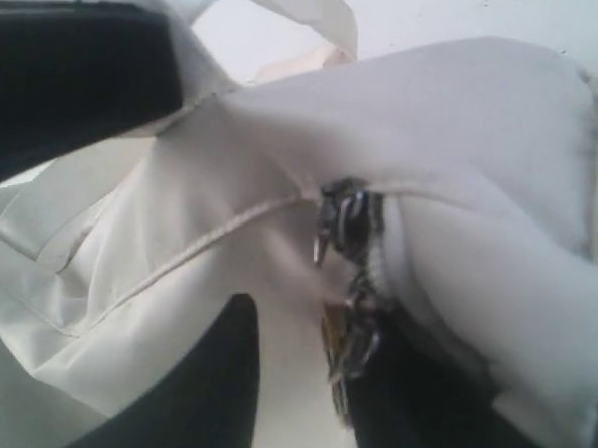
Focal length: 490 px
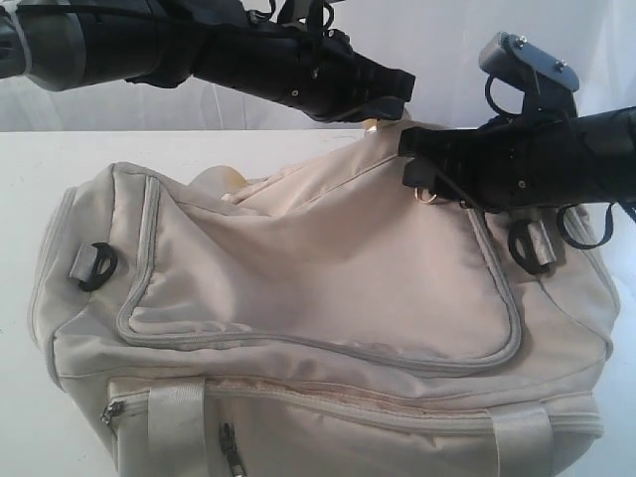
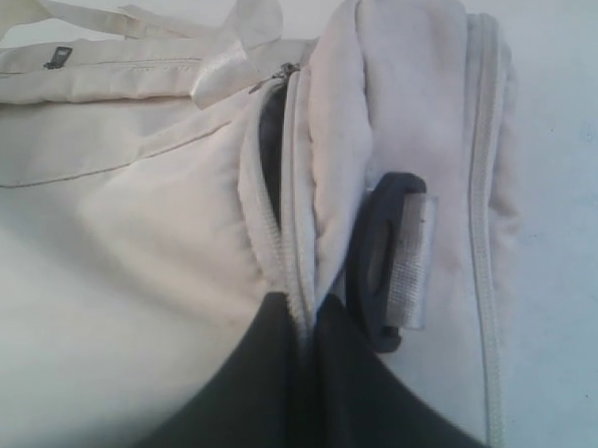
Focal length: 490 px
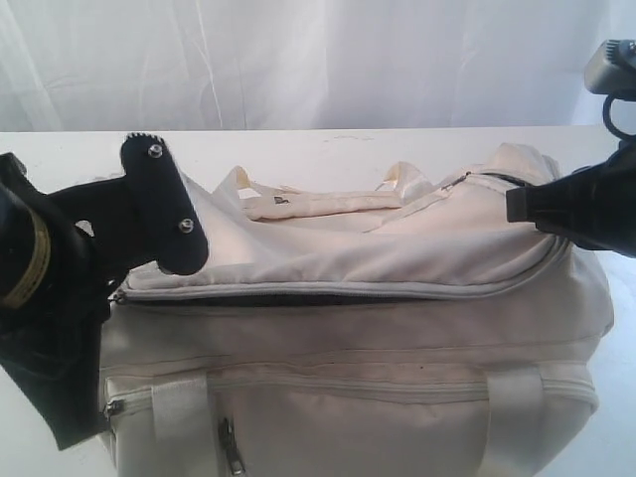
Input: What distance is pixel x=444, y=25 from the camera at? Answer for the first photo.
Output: Approx. 36.1 centimetres.
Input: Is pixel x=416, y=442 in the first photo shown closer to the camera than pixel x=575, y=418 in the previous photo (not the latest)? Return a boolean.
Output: True
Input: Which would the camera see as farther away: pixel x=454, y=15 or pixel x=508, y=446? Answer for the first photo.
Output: Pixel x=454, y=15.
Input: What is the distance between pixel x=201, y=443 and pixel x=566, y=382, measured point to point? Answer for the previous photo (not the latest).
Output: Approx. 30.0 centimetres.
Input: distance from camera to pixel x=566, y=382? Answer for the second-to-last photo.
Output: Approx. 30.2 centimetres.
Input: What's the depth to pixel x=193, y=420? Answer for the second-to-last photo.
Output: Approx. 7.1 centimetres.
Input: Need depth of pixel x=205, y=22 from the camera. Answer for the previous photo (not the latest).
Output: Approx. 45.1 centimetres.
